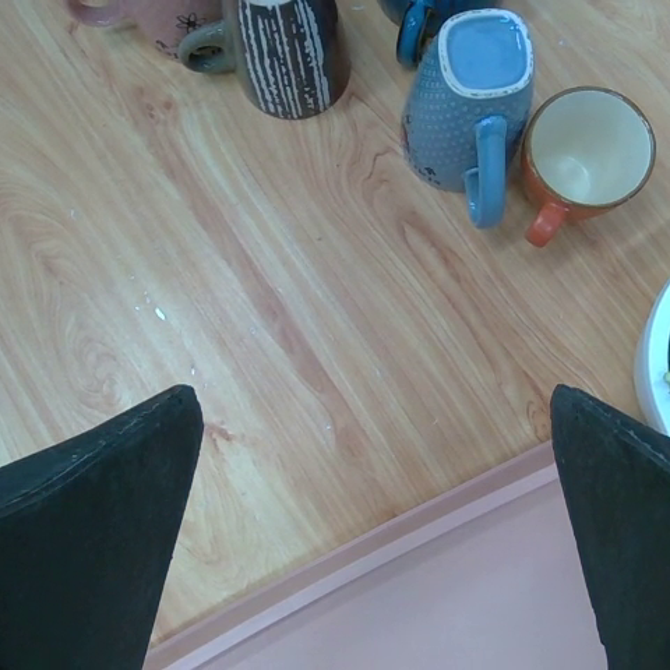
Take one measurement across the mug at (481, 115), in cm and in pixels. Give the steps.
Physical span ≈ 5.9 cm
Edge pixels: (408, 96), (523, 126)
Span in pixels = √((523 − 408)² + (126 − 96)²) = 119 px
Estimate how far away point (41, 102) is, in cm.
35.5
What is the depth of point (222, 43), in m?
0.32
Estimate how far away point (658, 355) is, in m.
0.26
